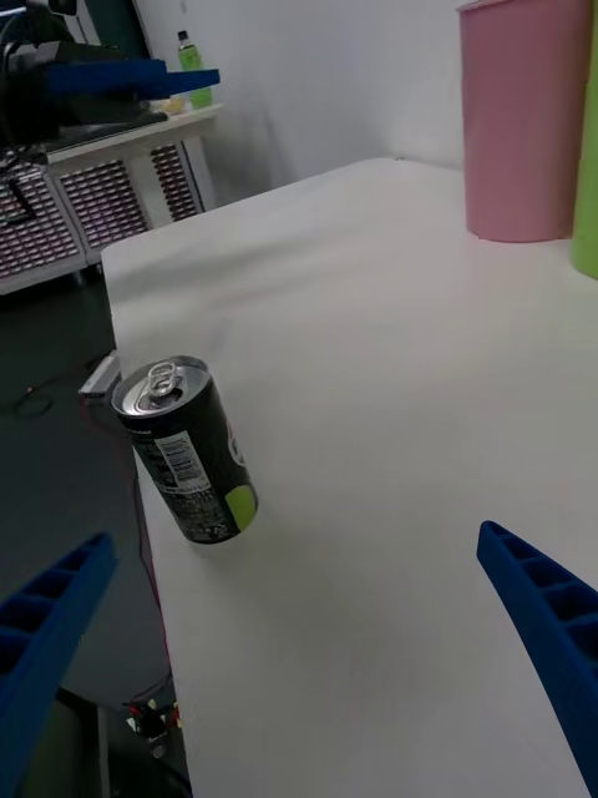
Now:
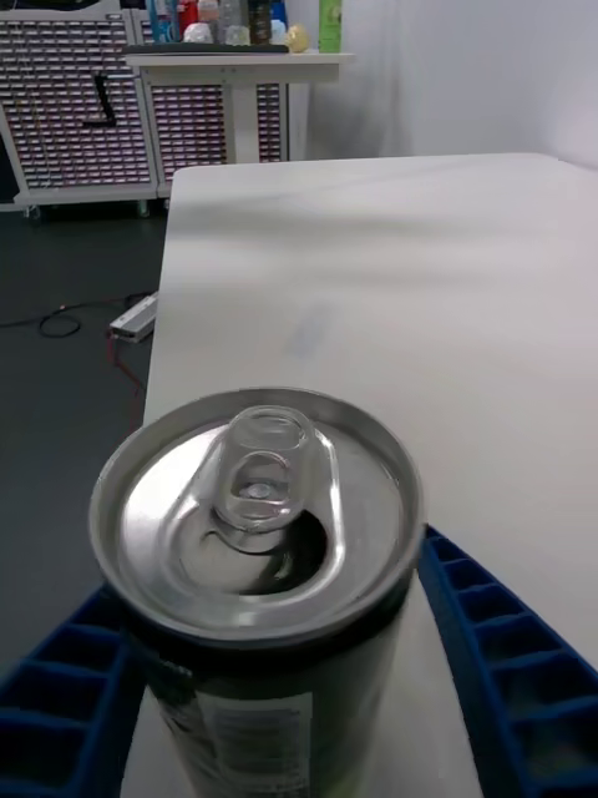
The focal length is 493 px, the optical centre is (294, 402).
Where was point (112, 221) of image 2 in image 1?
[53, 298]
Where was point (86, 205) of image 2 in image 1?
[24, 290]
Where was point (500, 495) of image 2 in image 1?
[327, 395]
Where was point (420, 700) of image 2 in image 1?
[283, 484]
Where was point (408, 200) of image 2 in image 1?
[280, 227]
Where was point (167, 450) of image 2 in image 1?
[133, 384]
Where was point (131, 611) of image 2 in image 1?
[132, 416]
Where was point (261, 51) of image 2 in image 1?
[145, 124]
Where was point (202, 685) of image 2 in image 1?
[157, 432]
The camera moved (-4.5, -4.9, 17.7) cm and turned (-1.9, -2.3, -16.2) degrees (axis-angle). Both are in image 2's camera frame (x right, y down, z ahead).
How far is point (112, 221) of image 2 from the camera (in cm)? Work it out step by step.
Same point in image 1: (53, 298)
Lens distortion: small
With the camera's turn undone = (53, 298) rotated by (1.9, 2.3, 16.2) degrees = (115, 223)
Parallax in x = 115 - 112 = 3 px, too small to triangulate
Depth ≈ 319.8 cm
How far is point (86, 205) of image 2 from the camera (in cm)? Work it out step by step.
Same point in image 1: (24, 290)
Lens distortion: small
With the camera's turn undone = (24, 290) rotated by (1.9, 2.3, 16.2) degrees = (90, 207)
Parallax in x = 90 - 86 = 4 px, too small to triangulate
Depth ≈ 335.8 cm
